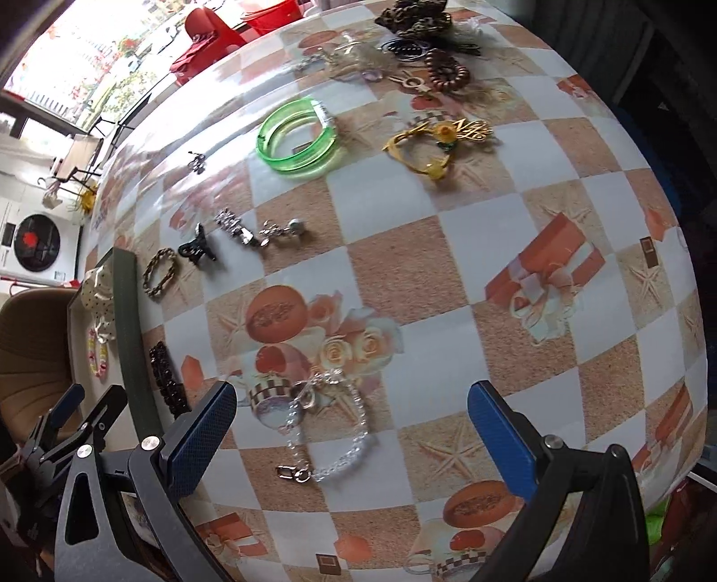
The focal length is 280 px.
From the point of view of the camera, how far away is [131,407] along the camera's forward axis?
0.196m

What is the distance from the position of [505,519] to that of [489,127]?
0.989 feet

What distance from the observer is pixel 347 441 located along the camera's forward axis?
6.81 inches

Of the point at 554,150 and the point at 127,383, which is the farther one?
the point at 127,383

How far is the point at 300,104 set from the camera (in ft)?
0.677

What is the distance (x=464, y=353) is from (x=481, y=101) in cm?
21.3

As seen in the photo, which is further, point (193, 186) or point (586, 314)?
point (193, 186)

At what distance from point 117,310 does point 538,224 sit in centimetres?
39.4

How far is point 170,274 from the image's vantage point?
230 millimetres

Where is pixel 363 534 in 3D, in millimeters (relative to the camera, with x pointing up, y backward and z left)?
(-177, -159, -9)

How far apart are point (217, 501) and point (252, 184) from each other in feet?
1.003

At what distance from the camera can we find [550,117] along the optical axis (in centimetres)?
15.3

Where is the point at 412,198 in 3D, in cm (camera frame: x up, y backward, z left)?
(7.6, -18.0, -4.3)

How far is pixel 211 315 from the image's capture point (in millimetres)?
215

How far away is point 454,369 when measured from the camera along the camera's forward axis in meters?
0.161

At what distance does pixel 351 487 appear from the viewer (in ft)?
0.550

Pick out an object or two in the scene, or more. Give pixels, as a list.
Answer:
- silver chain bracelet [331, 430]

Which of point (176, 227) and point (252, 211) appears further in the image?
point (176, 227)
